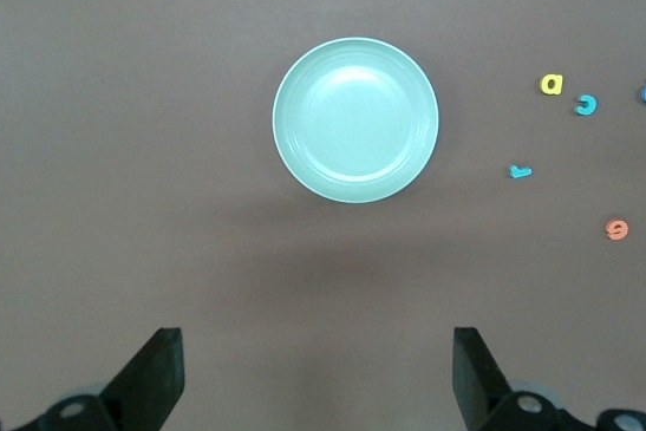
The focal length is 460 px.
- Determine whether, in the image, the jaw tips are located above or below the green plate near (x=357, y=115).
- The jaw tips appear below the green plate near (x=357, y=115) in the image.
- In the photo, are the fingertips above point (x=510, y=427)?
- Yes.
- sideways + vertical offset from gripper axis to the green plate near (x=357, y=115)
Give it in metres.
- Move the gripper 0.020 metres to the right and 0.088 metres up.
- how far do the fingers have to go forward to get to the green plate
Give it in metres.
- Looks like 0.407 metres.
